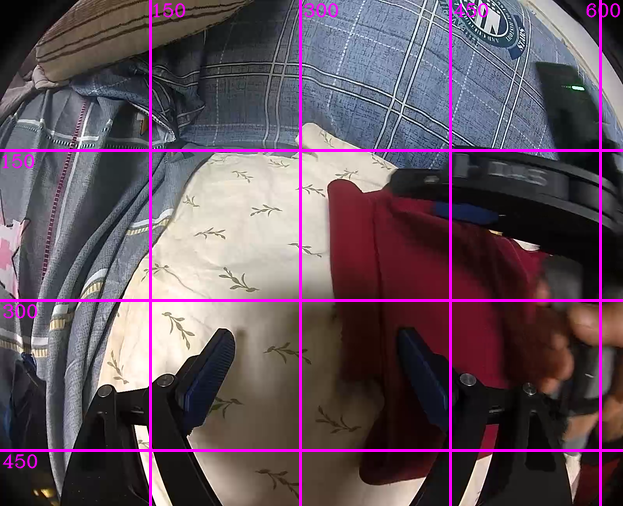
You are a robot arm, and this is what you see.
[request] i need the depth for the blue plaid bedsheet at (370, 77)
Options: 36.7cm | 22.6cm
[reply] 22.6cm
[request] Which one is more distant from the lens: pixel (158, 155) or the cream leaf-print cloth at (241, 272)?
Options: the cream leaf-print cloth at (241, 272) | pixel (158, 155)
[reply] pixel (158, 155)
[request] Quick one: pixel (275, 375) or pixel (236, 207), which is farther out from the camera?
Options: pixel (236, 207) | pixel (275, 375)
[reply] pixel (236, 207)
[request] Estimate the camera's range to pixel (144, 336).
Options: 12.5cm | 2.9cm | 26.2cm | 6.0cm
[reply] 12.5cm
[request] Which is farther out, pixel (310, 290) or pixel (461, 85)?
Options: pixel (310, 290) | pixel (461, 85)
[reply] pixel (461, 85)
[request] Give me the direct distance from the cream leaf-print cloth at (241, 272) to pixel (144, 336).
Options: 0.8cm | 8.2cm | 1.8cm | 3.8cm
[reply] 8.2cm
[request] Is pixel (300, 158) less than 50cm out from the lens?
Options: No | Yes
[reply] Yes
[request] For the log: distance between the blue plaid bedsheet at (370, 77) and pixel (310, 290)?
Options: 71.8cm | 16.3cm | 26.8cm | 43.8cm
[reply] 26.8cm
